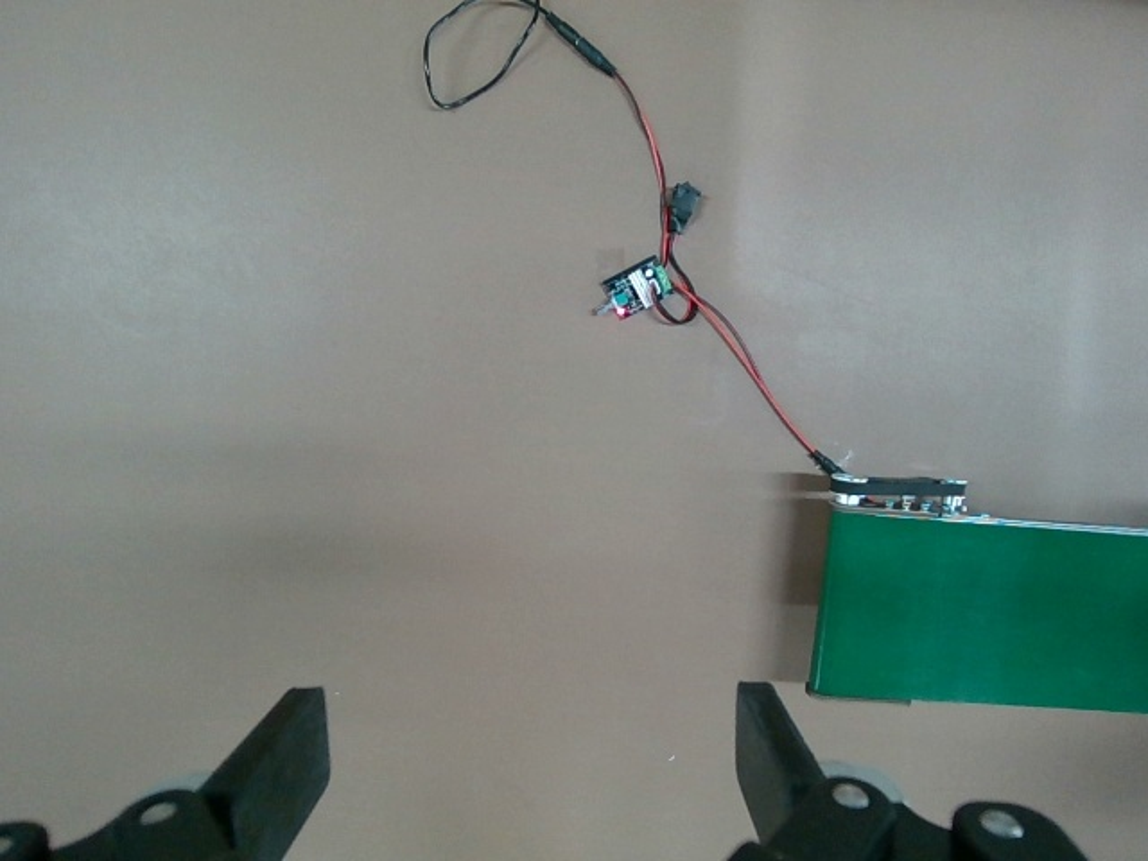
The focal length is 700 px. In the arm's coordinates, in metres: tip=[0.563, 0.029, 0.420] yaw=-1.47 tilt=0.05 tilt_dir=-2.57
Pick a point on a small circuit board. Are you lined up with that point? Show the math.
Small circuit board: at (632, 291)
Spot straight below the gripper: (556, 445)
Gap right in the image ~ 0.064 m
Gap up in the image ~ 0.127 m
Image right, in the arm's axes = (cos(yaw), sin(yaw)) = (cos(-1.47), sin(-1.47)) = (0.101, -0.995)
Image up, in the arm's axes = (-sin(yaw), cos(yaw)) = (0.995, 0.101)
Move = gap right * image right + gap up * image up = 0.064 * (0.101, -0.995) + 0.127 * (0.995, 0.101) = (0.133, -0.051) m
Target = tip + move = (0.563, 0.029) + (0.133, -0.051) = (0.696, -0.022) m
Length of the move = sqrt(0.133**2 + (-0.051)**2) = 0.142 m
Lined up (within 0.02 m)? 0.142 >= 0.02, so no
